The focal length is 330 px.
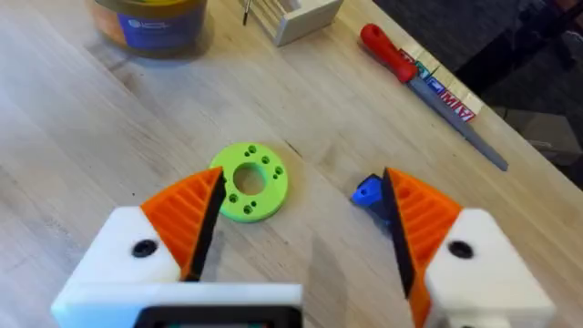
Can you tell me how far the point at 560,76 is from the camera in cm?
222.6

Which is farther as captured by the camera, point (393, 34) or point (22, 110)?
point (393, 34)

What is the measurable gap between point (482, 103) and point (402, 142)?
6.09 inches

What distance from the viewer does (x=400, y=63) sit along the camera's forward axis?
499 millimetres

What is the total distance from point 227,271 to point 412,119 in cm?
33.4

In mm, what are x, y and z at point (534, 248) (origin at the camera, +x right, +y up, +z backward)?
(338, -127, -471)

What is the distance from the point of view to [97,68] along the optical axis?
0.375 m

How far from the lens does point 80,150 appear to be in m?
0.337

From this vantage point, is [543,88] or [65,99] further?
[543,88]

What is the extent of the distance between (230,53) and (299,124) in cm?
13.0

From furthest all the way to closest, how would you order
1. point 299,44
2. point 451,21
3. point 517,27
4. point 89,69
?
1. point 451,21
2. point 517,27
3. point 299,44
4. point 89,69

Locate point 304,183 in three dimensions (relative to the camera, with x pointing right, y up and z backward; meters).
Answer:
(0.011, -0.029, -0.400)

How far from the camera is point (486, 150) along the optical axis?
0.507 meters

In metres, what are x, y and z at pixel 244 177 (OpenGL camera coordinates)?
(-0.057, -0.020, -0.375)

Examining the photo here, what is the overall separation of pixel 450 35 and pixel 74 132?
221.3 centimetres

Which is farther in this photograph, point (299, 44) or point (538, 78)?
point (538, 78)

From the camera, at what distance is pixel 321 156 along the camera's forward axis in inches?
16.58

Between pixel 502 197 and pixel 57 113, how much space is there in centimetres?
57.8

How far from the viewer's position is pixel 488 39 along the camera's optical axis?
215.5cm

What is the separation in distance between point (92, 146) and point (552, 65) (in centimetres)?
279.8

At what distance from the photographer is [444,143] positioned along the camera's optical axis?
493 millimetres

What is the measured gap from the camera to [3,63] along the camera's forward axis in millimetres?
347

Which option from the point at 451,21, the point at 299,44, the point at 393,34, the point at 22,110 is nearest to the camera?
the point at 22,110
